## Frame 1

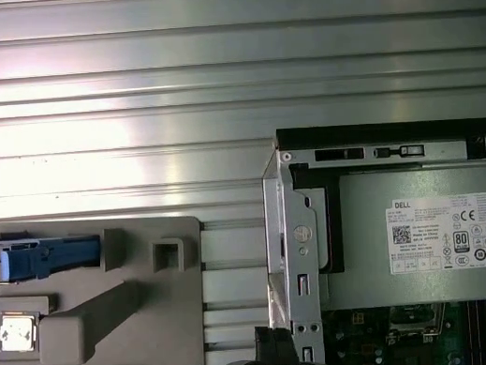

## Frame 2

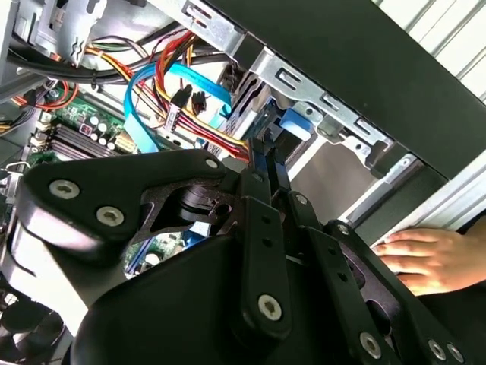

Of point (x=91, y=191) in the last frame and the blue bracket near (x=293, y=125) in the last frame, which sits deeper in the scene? The blue bracket near (x=293, y=125) in the last frame.
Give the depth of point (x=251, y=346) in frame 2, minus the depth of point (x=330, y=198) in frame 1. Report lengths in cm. -13.7 centimetres.
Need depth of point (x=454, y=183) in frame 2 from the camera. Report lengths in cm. 37.3 centimetres.
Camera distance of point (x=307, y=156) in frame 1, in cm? 20.3 centimetres.
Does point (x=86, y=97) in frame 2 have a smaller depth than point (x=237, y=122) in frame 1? Yes.
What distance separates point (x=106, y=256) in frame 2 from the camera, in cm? 6.8 centimetres.
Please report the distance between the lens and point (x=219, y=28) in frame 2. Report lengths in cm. 12.4 centimetres.
